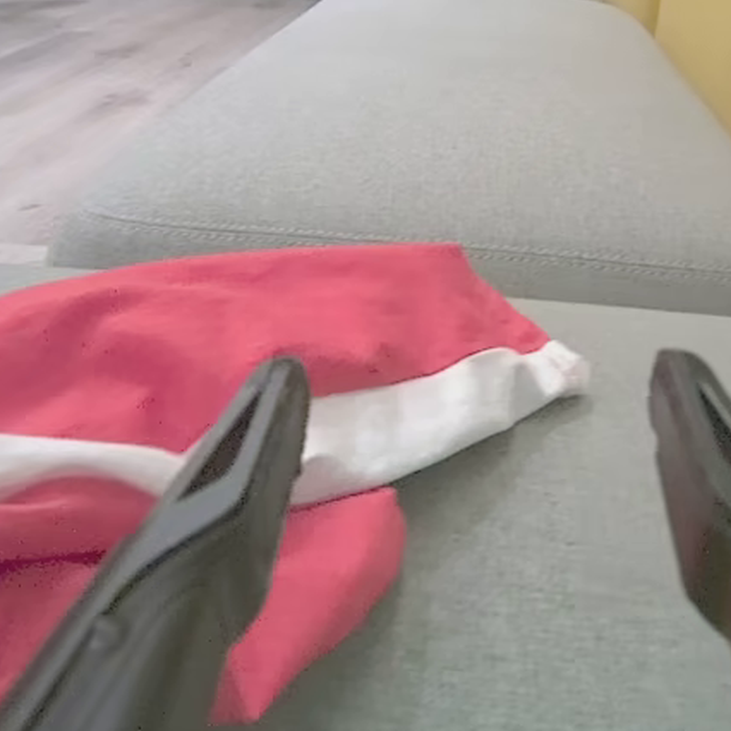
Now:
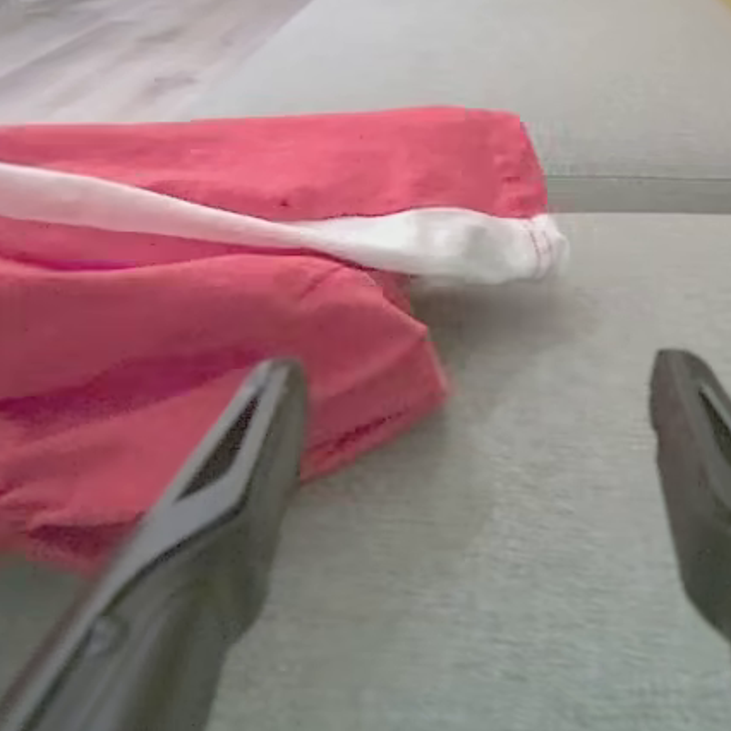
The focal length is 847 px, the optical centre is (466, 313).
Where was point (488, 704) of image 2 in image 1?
out of view
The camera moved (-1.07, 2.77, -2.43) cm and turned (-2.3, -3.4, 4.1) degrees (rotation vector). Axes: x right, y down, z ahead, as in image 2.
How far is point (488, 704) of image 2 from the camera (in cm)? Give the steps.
Match in image 1: out of view, so can't triangulate
Depth ≈ 18.7 cm
